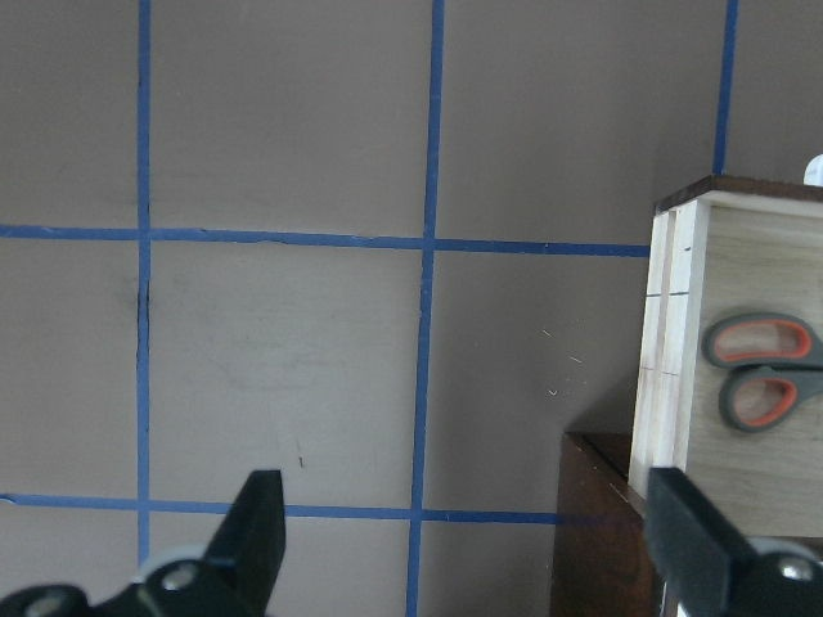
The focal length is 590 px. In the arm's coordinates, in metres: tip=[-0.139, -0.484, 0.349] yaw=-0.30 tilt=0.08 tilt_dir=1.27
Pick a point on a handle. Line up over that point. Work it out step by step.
Handle: pixel (759, 397)
Where the gripper would land: (430, 365)
Error right in the picture ≈ 0.220 m
Error up in the picture ≈ -0.010 m
Picture right, in the arm's axes = (cos(yaw), sin(yaw)) = (cos(-0.30), sin(-0.30)) = (0.955, -0.296)
Picture up, in the arm's axes = (-sin(yaw), cos(yaw)) = (0.296, 0.955)
Move = error right · picture right + error up · picture up = 0.220 · (0.955, -0.296) + (-0.010) · (0.296, 0.955) = (0.207, -0.075) m
New position = tip + move = (-0.139, -0.484) + (0.207, -0.075) = (0.068, -0.559) m
Distance to move = √(0.207² + (-0.075)²) = 0.220 m
Lined up already (within 0.02 m)? 0.220 ≥ 0.02, so no
